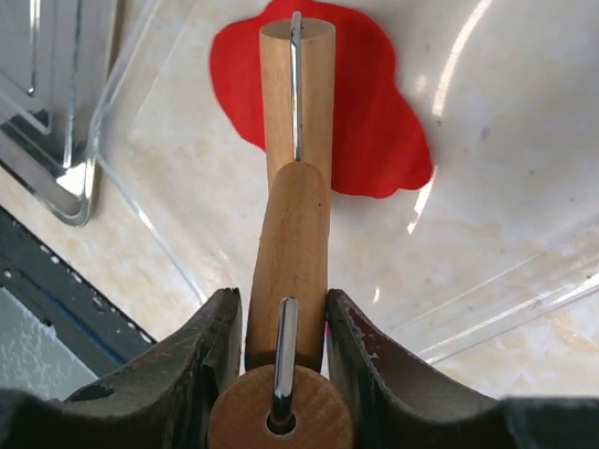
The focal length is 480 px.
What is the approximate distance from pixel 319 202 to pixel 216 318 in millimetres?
65

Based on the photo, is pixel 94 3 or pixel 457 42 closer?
pixel 457 42

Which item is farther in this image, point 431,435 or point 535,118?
point 535,118

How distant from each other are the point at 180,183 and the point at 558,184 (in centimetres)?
22.7

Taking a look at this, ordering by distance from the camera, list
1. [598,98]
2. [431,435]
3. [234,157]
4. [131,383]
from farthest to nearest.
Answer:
[234,157]
[598,98]
[131,383]
[431,435]

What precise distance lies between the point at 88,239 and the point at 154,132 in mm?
155

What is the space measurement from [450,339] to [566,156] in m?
0.114

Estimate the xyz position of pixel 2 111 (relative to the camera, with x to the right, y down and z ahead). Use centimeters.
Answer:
(-25.7, -9.8, 40.9)

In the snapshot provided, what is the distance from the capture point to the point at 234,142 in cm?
28.4

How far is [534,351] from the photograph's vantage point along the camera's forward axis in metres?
0.235

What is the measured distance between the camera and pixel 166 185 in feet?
1.090

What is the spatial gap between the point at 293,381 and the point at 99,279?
15.84 inches

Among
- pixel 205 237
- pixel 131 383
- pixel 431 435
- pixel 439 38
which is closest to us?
pixel 431 435

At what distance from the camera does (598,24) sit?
0.171 m

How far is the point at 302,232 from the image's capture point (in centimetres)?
15.3

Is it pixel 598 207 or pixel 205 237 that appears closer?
pixel 598 207

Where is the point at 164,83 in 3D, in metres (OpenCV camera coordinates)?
(-0.083, -0.087, 0.294)

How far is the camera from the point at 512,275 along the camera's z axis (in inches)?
8.88

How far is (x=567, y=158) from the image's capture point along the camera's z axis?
0.194 m

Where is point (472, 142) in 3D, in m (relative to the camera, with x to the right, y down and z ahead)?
(0.077, -0.036, 0.211)

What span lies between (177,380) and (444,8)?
18.2 cm

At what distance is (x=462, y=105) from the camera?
8.17 inches

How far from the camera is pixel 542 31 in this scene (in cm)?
18.1
